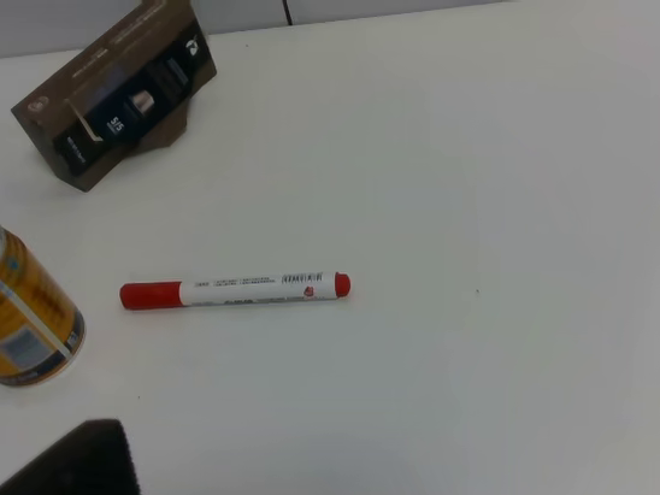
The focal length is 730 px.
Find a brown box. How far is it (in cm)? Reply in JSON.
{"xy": [122, 90], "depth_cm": 52.4}
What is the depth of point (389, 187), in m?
0.52
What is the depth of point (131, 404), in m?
0.42
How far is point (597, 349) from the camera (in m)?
0.42
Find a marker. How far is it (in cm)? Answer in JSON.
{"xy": [235, 289], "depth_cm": 45.5}
